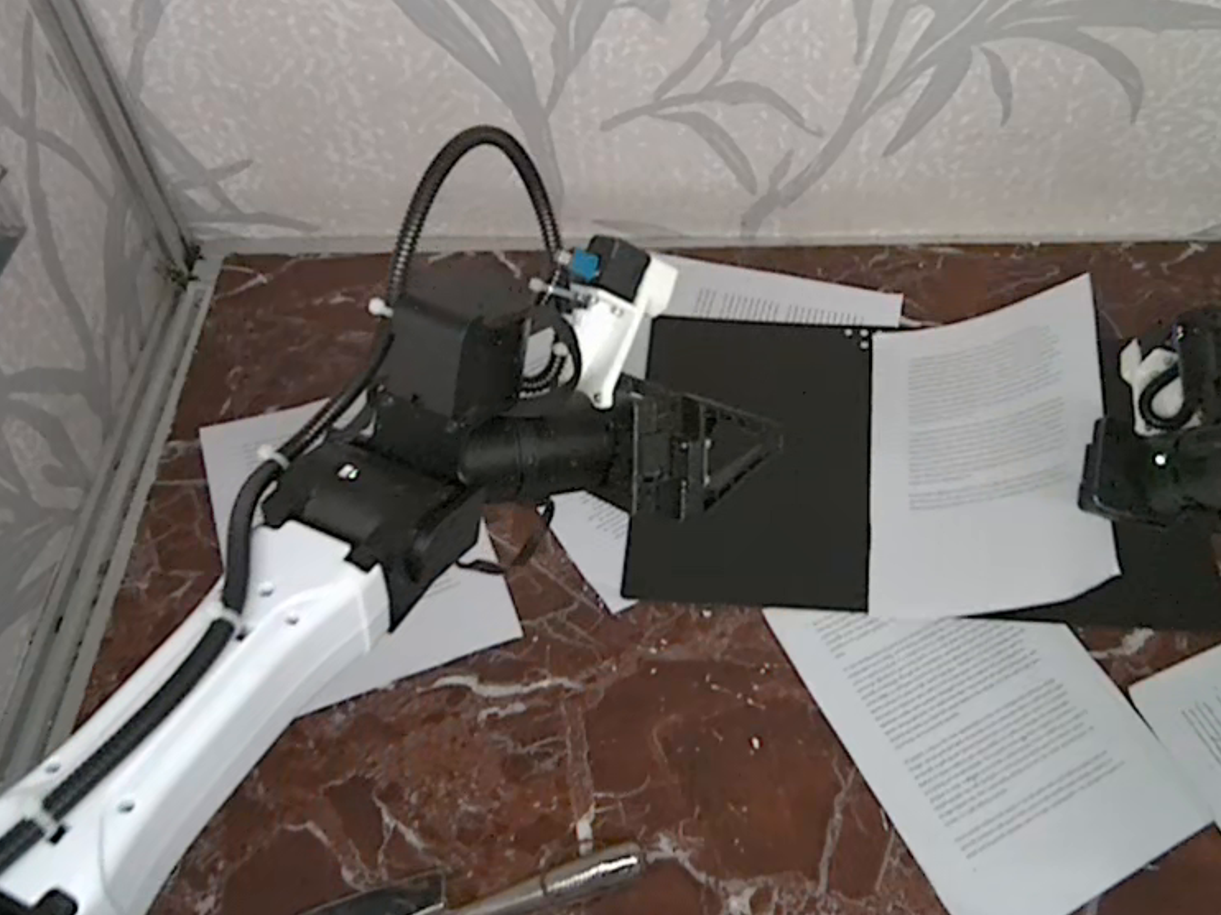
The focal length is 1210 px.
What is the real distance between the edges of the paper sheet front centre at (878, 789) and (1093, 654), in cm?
20.8
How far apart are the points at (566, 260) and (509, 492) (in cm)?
13.0
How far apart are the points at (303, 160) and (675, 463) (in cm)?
71.1
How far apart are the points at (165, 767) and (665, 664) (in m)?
0.536
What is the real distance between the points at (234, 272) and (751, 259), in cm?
52.5
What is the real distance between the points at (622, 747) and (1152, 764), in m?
0.397
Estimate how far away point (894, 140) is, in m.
1.187
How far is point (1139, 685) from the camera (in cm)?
94.4
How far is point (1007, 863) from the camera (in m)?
0.861
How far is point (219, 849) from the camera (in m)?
0.861
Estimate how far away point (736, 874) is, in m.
0.854
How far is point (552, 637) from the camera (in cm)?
96.7
